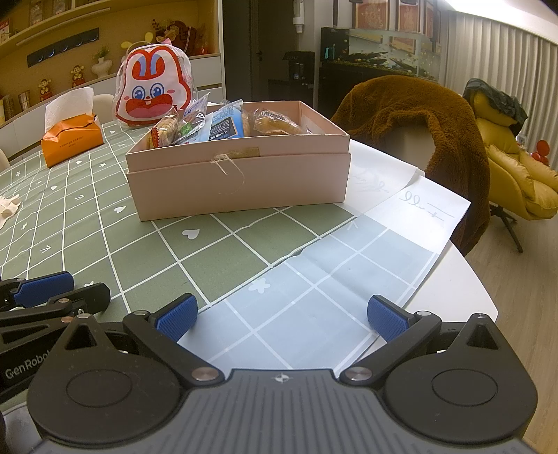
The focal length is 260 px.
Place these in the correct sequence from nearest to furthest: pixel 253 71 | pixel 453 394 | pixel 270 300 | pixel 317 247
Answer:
1. pixel 453 394
2. pixel 270 300
3. pixel 317 247
4. pixel 253 71

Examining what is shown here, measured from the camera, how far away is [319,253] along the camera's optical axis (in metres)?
0.192

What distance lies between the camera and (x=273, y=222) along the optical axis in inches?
8.70

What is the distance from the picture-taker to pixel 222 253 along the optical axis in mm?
192

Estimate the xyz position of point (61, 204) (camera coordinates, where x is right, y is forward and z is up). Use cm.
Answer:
(-30.4, 26.1, 4.3)

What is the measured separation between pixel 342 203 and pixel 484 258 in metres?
1.551

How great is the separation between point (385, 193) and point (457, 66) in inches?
182.75

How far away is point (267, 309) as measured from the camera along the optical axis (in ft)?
0.507

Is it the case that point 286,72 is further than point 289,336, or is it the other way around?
point 286,72

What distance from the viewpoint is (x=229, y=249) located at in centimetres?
19.5

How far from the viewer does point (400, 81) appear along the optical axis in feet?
1.897

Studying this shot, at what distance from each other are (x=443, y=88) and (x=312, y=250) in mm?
631

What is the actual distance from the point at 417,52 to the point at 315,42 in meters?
0.914

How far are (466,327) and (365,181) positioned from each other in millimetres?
242

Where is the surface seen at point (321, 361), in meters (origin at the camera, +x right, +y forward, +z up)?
(0.021, 0.127, -0.067)

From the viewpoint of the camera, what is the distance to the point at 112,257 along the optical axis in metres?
0.186

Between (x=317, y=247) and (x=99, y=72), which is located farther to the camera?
(x=99, y=72)

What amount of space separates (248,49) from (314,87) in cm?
113.1

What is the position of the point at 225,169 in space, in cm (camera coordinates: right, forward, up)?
(-4.7, 20.9, 5.5)

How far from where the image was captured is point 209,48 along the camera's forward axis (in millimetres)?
1227

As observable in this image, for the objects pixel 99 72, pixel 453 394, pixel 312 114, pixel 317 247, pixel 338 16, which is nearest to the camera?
pixel 453 394

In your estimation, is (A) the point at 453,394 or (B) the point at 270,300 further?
(B) the point at 270,300

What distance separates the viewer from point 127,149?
16.11 inches
